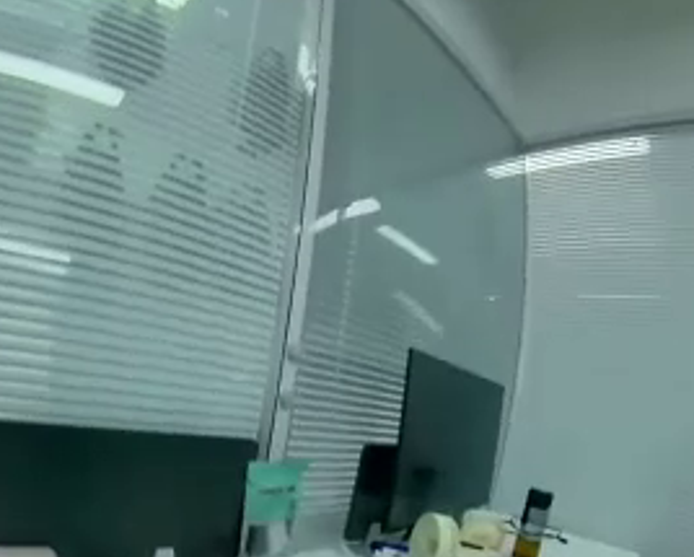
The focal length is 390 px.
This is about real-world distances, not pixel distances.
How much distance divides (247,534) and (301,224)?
63.9 centimetres

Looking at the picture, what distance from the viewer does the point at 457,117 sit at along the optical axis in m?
1.535

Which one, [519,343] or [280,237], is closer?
[280,237]

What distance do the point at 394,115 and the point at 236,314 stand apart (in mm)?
816

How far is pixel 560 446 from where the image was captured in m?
1.544

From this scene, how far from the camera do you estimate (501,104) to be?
1.878 meters

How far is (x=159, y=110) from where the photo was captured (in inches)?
26.84

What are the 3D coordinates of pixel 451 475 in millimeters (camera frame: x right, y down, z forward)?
(303, 492, 975)

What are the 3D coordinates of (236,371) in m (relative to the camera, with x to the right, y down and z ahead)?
(-0.204, 0.171, 0.712)

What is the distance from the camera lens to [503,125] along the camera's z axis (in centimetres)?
190.2

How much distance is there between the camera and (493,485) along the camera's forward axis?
160.9cm

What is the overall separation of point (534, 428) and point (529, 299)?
56.1 cm

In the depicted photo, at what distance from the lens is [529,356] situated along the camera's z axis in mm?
1753

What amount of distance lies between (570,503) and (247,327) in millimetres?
1540

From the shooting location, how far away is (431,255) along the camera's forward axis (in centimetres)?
127.4

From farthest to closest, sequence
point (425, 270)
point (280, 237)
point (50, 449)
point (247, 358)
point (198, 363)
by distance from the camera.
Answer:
point (425, 270), point (280, 237), point (247, 358), point (198, 363), point (50, 449)

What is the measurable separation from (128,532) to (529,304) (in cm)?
181.5

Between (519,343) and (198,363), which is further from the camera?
(519,343)

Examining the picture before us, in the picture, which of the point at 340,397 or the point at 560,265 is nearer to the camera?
the point at 340,397

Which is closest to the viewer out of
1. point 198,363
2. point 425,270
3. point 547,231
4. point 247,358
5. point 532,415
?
point 198,363

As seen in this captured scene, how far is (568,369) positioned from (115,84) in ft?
5.926

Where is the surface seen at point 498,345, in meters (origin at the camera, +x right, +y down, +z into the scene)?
(0.608, 0.240, 1.607)

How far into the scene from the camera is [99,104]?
1.964 feet
